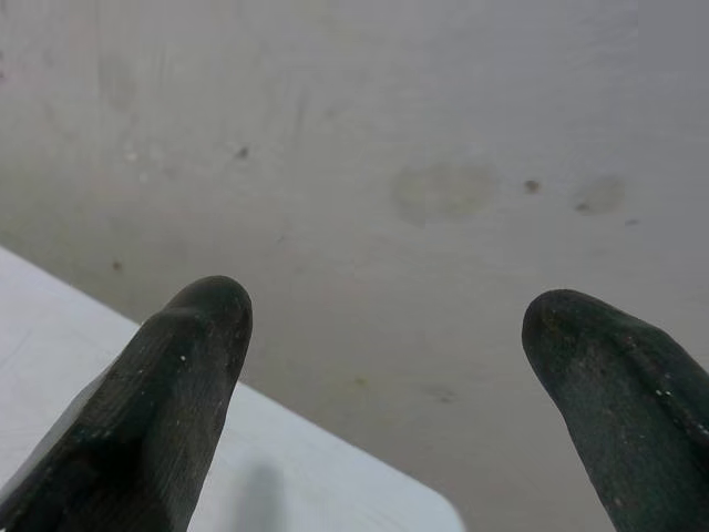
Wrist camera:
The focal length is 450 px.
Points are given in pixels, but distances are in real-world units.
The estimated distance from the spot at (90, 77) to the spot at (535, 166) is 0.43m.
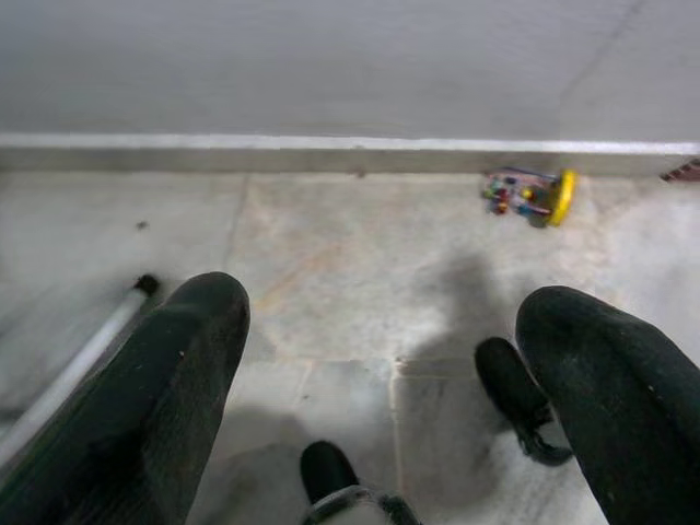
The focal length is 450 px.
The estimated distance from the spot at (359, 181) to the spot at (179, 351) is 0.65m.
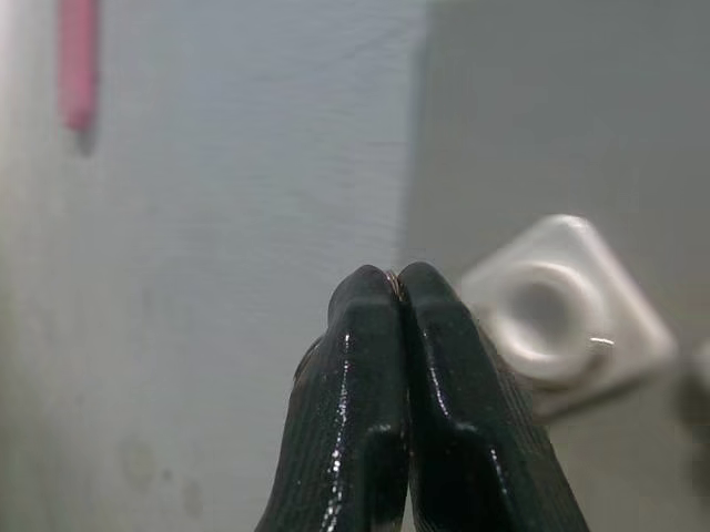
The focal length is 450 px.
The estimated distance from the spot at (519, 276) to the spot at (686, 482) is 0.06m.
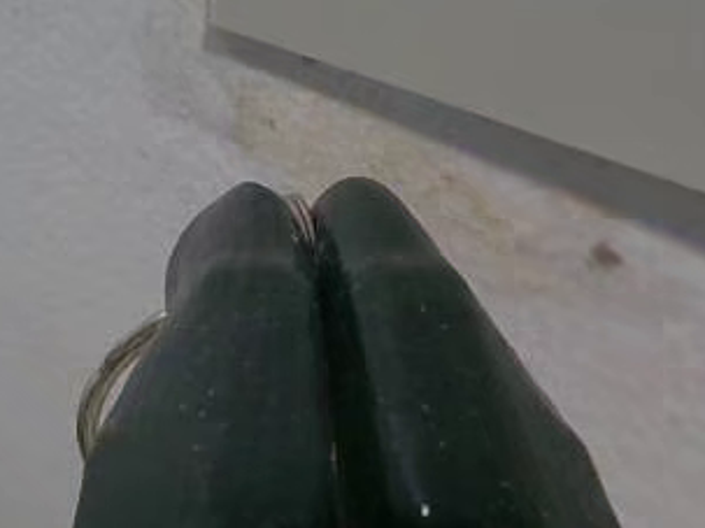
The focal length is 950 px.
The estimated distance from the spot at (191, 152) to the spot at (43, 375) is 0.12m.
